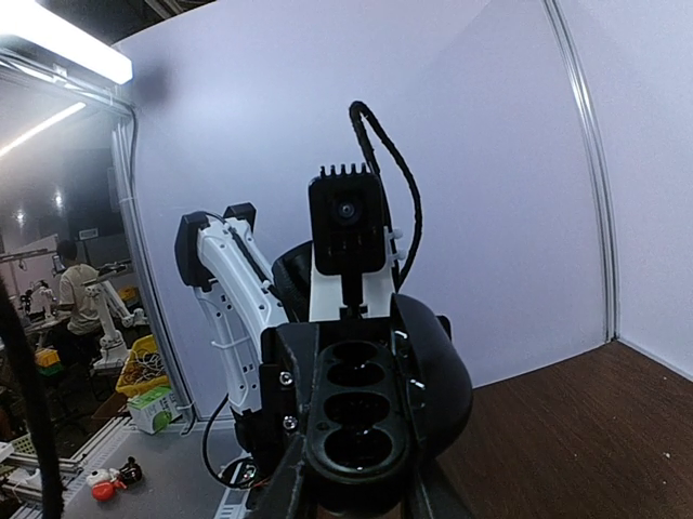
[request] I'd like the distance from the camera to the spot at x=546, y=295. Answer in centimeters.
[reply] 73.2 cm.
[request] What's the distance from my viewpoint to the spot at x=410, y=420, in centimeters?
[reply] 7.7 cm.
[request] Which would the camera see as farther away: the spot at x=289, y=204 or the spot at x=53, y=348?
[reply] The spot at x=53, y=348.
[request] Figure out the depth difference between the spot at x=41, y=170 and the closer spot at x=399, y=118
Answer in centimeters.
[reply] 197.9 cm.
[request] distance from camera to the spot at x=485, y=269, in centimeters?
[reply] 72.1 cm.
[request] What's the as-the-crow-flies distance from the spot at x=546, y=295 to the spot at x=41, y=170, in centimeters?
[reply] 410.1 cm.
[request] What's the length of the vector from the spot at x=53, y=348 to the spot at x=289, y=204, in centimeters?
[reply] 318.3 cm.
